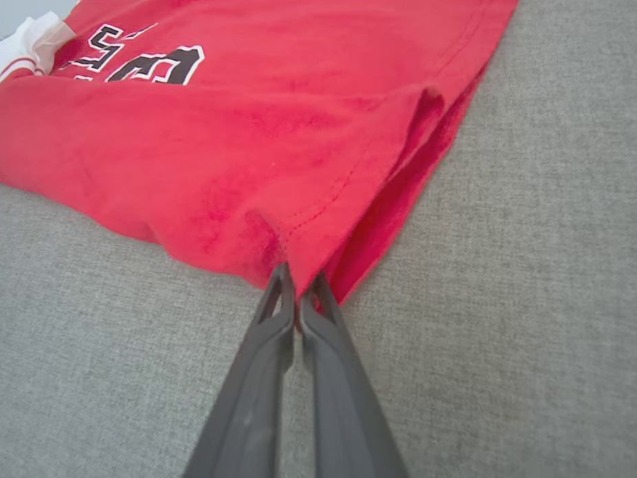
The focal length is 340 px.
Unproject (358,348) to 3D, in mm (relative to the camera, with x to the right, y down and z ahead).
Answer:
(12, 33, 102)

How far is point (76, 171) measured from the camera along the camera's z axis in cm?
16.1

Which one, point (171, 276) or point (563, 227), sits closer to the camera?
point (563, 227)

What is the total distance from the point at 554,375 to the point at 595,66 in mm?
123

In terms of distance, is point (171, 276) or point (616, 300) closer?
point (616, 300)

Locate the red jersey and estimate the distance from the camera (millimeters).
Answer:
(225, 149), 145 millimeters

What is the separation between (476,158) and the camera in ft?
0.402

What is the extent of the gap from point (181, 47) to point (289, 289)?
17.9 centimetres

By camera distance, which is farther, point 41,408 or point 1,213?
point 1,213

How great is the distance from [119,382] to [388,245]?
0.106 metres

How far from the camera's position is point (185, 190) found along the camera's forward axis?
0.449 feet

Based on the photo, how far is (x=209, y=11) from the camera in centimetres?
21.2

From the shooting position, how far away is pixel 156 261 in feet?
0.444

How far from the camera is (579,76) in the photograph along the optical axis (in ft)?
0.430

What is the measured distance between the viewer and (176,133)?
6.14 inches

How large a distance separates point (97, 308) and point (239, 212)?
0.072 metres

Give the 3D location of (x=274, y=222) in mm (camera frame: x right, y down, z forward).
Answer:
(-14, -6, 108)

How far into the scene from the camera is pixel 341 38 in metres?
0.166
